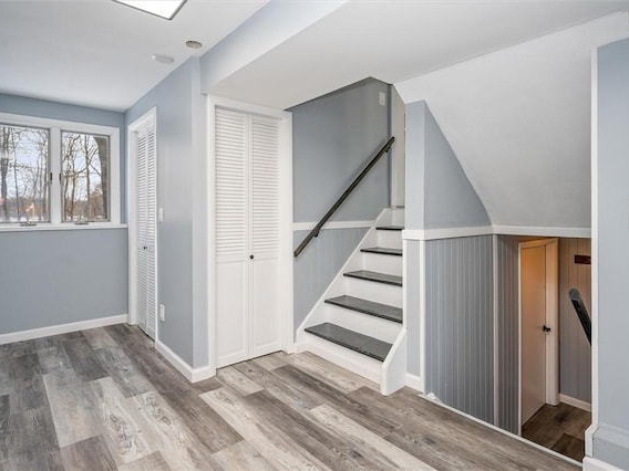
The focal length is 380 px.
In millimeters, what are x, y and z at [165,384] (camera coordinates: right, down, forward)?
(-1072, 1075, 2789)

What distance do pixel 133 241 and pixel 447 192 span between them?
3329 mm

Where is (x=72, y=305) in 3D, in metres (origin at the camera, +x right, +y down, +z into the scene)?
(-2.51, 0.73, 4.05)

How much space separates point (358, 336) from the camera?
3.09 meters

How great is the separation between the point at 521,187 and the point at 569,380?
8.51 feet

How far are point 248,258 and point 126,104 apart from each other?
2230 millimetres

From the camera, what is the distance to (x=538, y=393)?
386 cm

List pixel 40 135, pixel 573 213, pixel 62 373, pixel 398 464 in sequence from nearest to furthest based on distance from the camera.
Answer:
pixel 398 464
pixel 573 213
pixel 62 373
pixel 40 135

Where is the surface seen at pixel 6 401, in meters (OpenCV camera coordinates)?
(-2.02, 1.09, 2.56)

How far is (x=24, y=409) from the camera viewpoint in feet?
8.04

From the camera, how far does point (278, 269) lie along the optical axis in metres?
3.36

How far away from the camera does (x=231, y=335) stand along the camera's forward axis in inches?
122

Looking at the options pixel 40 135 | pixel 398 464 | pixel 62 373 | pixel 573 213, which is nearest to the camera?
pixel 398 464

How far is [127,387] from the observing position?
2745 millimetres

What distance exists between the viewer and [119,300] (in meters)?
4.31

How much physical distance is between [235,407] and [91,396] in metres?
1.02

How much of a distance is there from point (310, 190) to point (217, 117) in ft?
3.28

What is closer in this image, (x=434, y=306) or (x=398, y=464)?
(x=398, y=464)

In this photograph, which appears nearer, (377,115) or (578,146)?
(578,146)

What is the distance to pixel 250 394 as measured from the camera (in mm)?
2604

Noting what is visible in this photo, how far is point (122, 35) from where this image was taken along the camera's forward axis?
96.5 inches

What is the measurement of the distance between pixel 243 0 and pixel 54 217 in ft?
10.5

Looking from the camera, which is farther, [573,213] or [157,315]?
[157,315]
